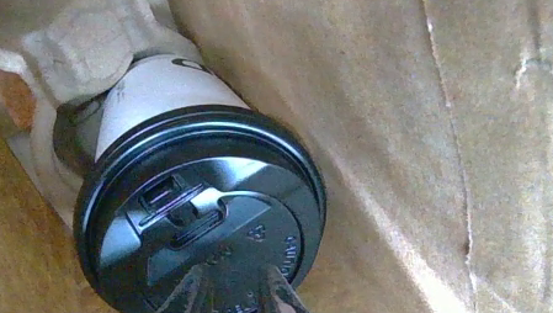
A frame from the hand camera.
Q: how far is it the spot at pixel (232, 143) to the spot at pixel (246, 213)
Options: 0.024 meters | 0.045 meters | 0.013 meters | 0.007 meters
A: 0.024 meters
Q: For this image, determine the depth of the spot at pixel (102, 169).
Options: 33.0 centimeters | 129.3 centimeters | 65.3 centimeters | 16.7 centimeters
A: 16.7 centimeters
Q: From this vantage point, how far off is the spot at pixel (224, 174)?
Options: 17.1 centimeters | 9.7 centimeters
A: 17.1 centimeters
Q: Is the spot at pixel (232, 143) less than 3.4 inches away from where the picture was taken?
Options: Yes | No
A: No
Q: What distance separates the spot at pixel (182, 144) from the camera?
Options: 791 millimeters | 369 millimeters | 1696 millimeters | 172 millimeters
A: 172 millimeters
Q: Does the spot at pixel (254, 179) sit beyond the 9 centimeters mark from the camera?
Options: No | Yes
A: Yes
